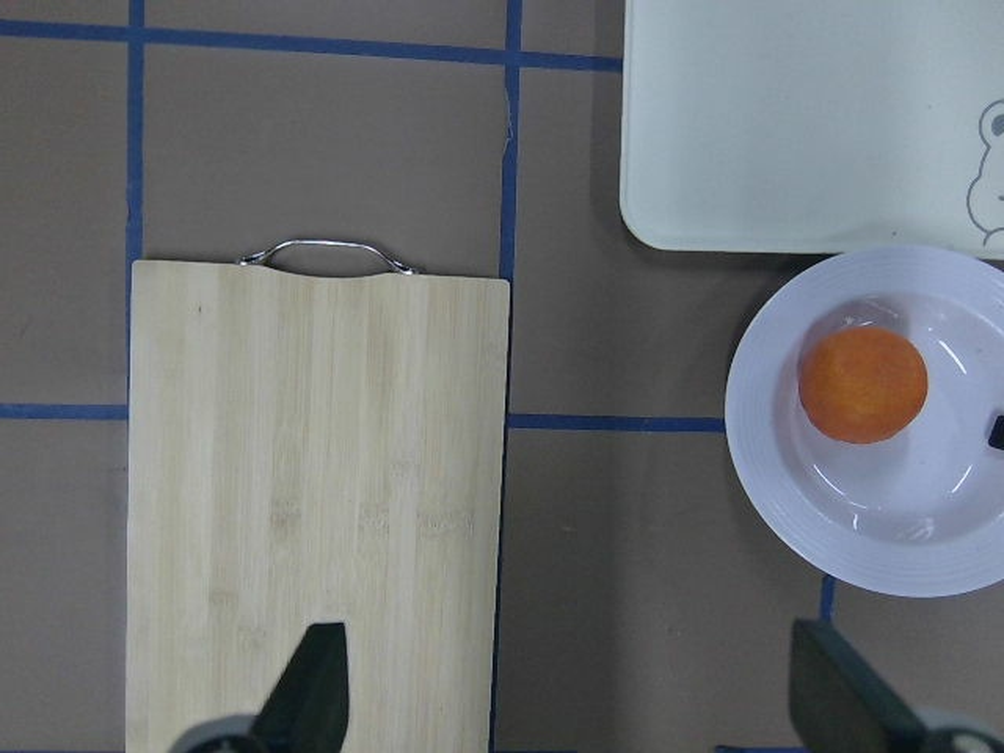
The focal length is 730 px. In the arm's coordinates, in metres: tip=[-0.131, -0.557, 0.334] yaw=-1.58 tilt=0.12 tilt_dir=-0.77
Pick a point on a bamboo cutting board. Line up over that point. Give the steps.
Bamboo cutting board: at (316, 419)
Spot straight below the gripper: (489, 451)
Gap right in the picture ≈ -0.114 m
Gap up in the picture ≈ 0.025 m
Picture right, in the arm's axes = (cos(yaw), sin(yaw)) = (cos(-1.58), sin(-1.58)) = (-0.009, -1.000)
Picture up, in the arm's axes = (-sin(yaw), cos(yaw)) = (1.000, -0.009)
Move = gap right × picture right + gap up × picture up = -0.114 × (-0.009, -1.000) + 0.025 × (1.000, -0.009) = (0.026, 0.114) m
Target = tip + move = (-0.131, -0.557) + (0.026, 0.114) = (-0.105, -0.443) m
Distance to move = √(0.026² + 0.114²) = 0.117 m
Already lined up (within 0.02 m)? 0.117 ≥ 0.02, so no
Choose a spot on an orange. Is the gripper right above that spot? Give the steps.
Orange: at (863, 377)
Spot straight below the gripper: (489, 451)
Gap right in the picture ≈ 0.239 m
Gap up in the picture ≈ 0.045 m
Picture right, in the arm's axes = (cos(yaw), sin(yaw)) = (cos(-1.58), sin(-1.58)) = (-0.009, -1.000)
Picture up, in the arm's axes = (-sin(yaw), cos(yaw)) = (1.000, -0.009)
Move = gap right × picture right + gap up × picture up = 0.239 × (-0.009, -1.000) + 0.045 × (1.000, -0.009) = (0.043, -0.239) m
Target = tip + move = (-0.131, -0.557) + (0.043, -0.239) = (-0.088, -0.796) m
Distance to move = √(0.043² + (-0.239)²) = 0.243 m
Lined up (within 0.02 m)? 0.243 ≥ 0.02, so no
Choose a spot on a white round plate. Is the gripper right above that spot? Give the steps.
White round plate: at (898, 516)
Spot straight below the gripper: (489, 451)
Gap right in the picture ≈ 0.291 m
Gap up in the picture ≈ -0.057 m
Picture right, in the arm's axes = (cos(yaw), sin(yaw)) = (cos(-1.58), sin(-1.58)) = (-0.009, -1.000)
Picture up, in the arm's axes = (-sin(yaw), cos(yaw)) = (1.000, -0.009)
Move = gap right × picture right + gap up × picture up = 0.291 × (-0.009, -1.000) + (-0.057) × (1.000, -0.009) = (-0.060, -0.290) m
Target = tip + move = (-0.131, -0.557) + (-0.060, -0.290) = (-0.191, -0.847) m
Distance to move = √((-0.060)² + (-0.290)²) = 0.296 m
Lined up (within 0.02 m)? 0.296 ≥ 0.02, so no
